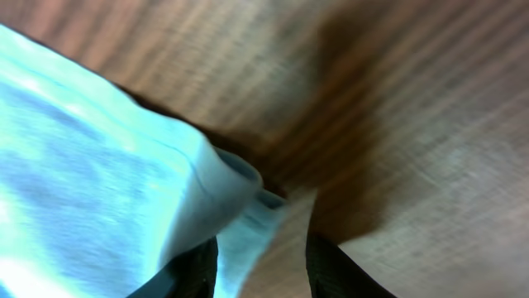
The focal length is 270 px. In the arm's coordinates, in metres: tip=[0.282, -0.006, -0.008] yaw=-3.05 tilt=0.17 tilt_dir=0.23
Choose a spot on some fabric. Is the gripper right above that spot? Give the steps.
Fabric: pixel (121, 189)
Spot straight below the gripper: (262, 240)
Offset right in the image ≈ -0.051 m
Offset up in the image ≈ 0.018 m
Image right, in the arm's axes = (cos(yaw), sin(yaw)) = (cos(-3.05), sin(-3.05)) = (-0.996, -0.091)
Image up, in the arm's axes = (-sin(yaw), cos(yaw)) = (0.091, -0.996)
Move = offset right × image right + offset up × image up = -0.051 × (-0.996, -0.091) + 0.018 × (0.091, -0.996) = (0.052, -0.013) m
Goal = tip + move = (0.282, -0.006) + (0.052, -0.013) = (0.334, -0.019) m
Length of the move = √(0.052² + (-0.013)²) = 0.054 m
Lined up (within 0.02 m)? 0.054 ≥ 0.02, so no
